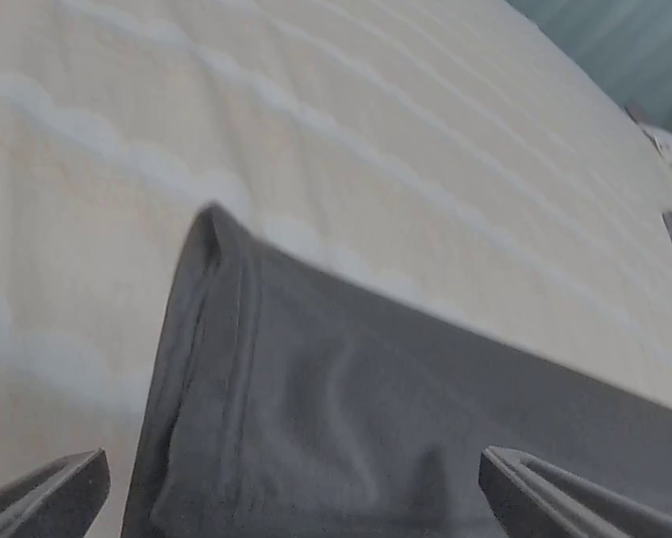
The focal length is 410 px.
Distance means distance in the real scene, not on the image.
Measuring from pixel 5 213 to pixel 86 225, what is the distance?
0.025 meters

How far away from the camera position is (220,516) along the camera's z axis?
0.303 feet

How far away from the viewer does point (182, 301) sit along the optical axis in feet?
0.394

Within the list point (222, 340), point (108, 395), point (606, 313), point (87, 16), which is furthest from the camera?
point (606, 313)

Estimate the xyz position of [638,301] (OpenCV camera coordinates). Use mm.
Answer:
(290, 31, 347)

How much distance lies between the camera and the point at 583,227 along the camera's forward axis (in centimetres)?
34.4

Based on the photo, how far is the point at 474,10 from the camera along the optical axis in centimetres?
60.0

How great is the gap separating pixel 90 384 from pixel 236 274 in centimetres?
5.5

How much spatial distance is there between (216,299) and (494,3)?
991 millimetres

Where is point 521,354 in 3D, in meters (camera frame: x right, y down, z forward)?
(0.096, 0.044, 0.202)

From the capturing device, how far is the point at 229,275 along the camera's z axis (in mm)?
128

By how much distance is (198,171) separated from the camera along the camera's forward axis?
5.77 inches

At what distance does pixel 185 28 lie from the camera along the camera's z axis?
0.601 feet

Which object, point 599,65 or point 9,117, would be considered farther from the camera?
point 599,65

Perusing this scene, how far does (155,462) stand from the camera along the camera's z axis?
94 mm

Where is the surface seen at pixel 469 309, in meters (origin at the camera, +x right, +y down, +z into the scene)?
(0.065, 0.019, 0.196)

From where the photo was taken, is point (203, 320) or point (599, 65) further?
point (599, 65)

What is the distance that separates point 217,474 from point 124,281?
0.062 metres

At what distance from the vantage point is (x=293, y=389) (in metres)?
0.123

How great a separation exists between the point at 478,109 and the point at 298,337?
295mm

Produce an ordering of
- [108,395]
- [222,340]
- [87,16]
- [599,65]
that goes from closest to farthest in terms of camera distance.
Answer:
[108,395], [222,340], [87,16], [599,65]

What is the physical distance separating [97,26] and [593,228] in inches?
16.52

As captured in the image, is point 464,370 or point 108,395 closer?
point 108,395
